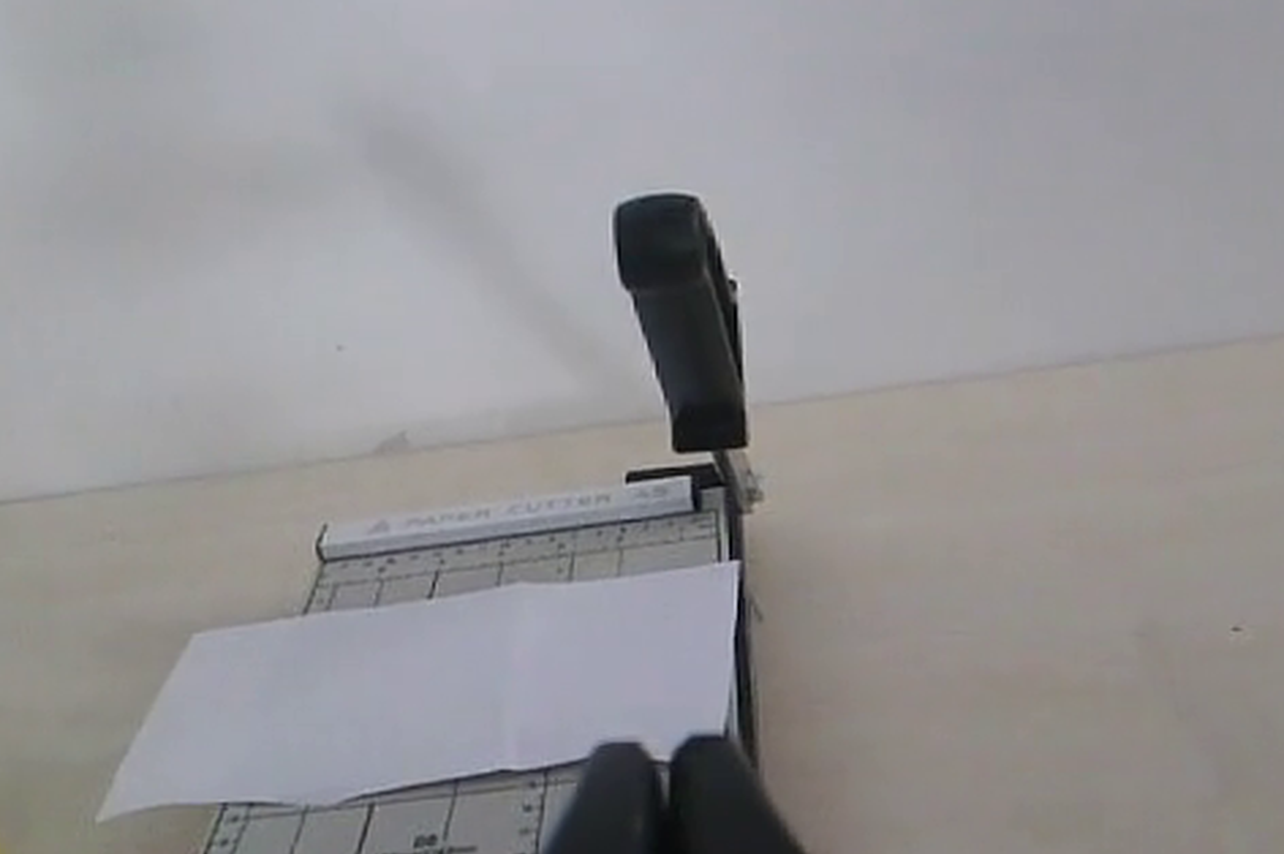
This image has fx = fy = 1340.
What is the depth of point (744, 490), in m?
0.567
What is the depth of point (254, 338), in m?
0.691
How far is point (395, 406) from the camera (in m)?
0.710
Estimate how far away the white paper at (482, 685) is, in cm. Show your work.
Actual size ≈ 21.7 cm
Edges: (139, 732), (732, 651)
Size in pixels = √((732 − 139)² + (732 − 651)²) = 599 px
Depth = focal length × actual size / size in pixels = 1340 × 21.7 / 599 = 48.5 cm
